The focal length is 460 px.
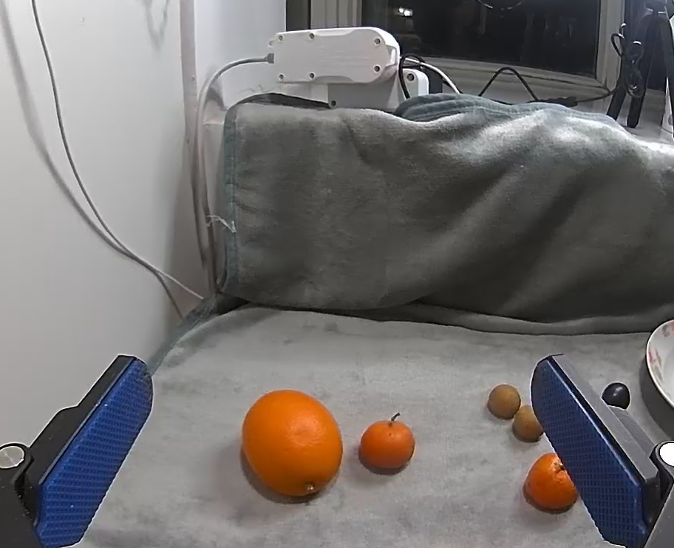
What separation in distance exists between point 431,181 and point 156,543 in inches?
13.62

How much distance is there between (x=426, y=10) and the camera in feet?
3.261

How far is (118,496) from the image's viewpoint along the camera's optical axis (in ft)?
0.858

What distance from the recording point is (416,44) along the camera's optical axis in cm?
105.0

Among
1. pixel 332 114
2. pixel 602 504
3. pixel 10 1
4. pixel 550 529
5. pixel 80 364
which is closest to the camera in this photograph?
pixel 602 504

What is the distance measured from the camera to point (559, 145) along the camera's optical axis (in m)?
0.358

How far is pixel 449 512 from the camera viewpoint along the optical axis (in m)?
0.266

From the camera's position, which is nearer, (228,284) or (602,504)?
(602,504)

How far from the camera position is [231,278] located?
41.3 centimetres

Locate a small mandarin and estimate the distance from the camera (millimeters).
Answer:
[386,443], 293 millimeters

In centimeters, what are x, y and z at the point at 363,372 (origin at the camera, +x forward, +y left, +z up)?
(38.7, -2.2, -8.5)

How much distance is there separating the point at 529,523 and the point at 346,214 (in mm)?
300

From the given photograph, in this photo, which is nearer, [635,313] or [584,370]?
[584,370]

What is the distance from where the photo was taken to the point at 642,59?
36.6cm

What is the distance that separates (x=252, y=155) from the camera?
1.328 ft

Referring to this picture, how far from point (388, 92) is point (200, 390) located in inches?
12.07

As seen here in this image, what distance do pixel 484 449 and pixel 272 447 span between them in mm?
158

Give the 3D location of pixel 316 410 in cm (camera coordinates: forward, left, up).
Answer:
(29.2, 1.3, -9.0)
